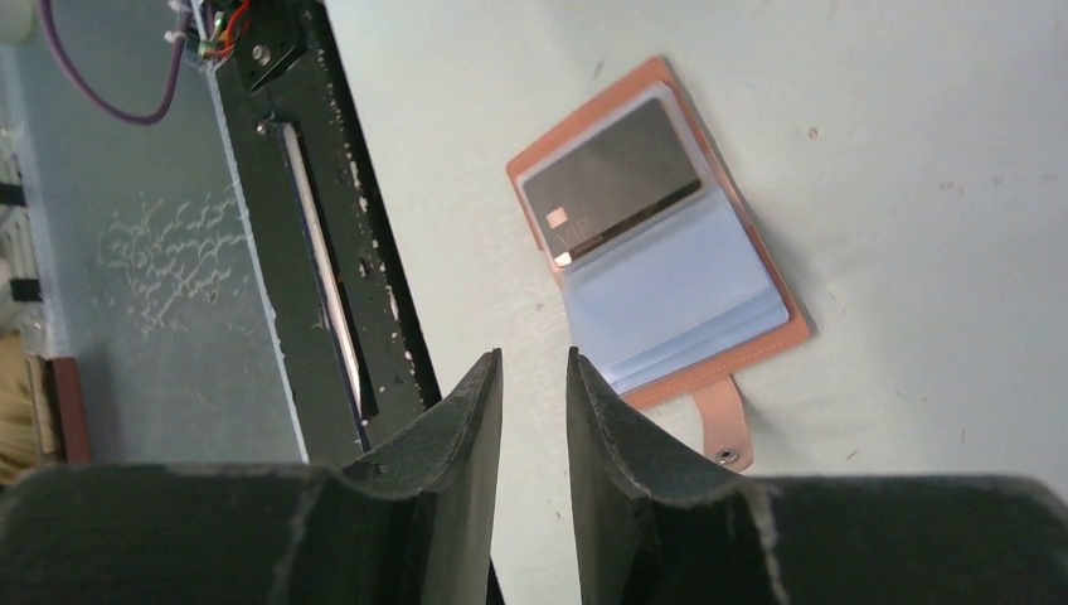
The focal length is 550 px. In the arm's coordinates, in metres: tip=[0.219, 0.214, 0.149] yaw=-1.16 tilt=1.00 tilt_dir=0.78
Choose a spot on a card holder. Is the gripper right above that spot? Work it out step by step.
Card holder: at (669, 353)
Spot straight below the gripper: (664, 341)
Error right in the picture: about 0.002 m
Error up in the picture: about -0.005 m
Picture right, in the arm's axes = (cos(yaw), sin(yaw)) = (cos(-1.16), sin(-1.16)) = (0.399, -0.917)
Picture up, in the arm's axes = (-sin(yaw), cos(yaw)) = (0.917, 0.399)
Move = error right * picture right + error up * picture up = 0.002 * (0.399, -0.917) + (-0.005) * (0.917, 0.399) = (-0.004, -0.004) m
New position = tip + move = (0.219, 0.214) + (-0.004, -0.004) = (0.215, 0.210) m
Length of the move = sqrt((-0.004)^2 + (-0.004)^2) = 0.006 m
Lined up (within 0.02 m)? 0.006 < 0.02, so yes
